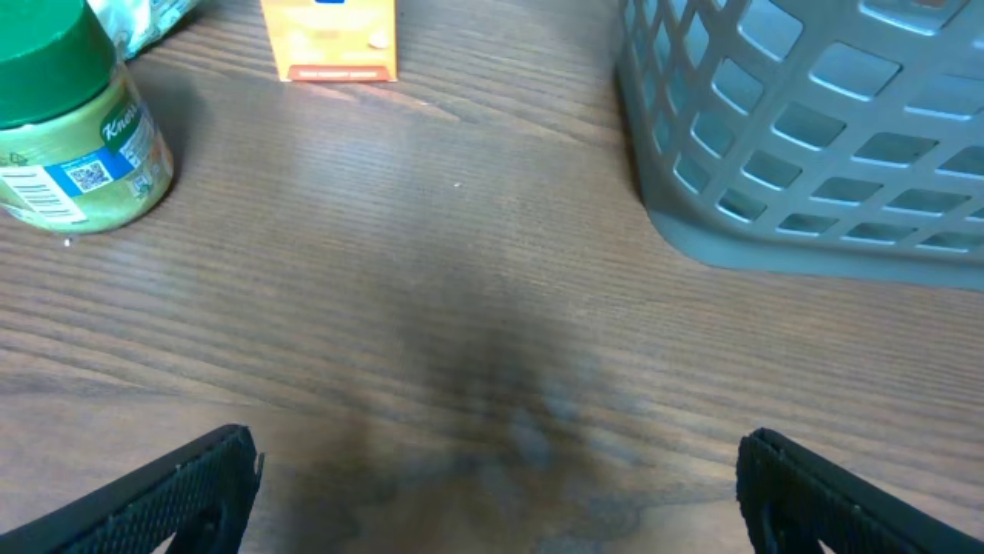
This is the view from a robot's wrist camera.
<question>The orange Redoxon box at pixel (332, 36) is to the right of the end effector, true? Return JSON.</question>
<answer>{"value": false}</answer>
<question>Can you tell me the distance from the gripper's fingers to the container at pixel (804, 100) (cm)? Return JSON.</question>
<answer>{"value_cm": 16.4}</answer>
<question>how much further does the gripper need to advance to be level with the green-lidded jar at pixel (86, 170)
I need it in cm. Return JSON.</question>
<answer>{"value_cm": 12.0}</answer>
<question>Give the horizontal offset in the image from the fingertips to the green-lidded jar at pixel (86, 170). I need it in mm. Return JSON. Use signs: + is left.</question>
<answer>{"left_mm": 159}</answer>
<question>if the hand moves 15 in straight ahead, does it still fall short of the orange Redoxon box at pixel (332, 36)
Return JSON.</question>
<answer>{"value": false}</answer>
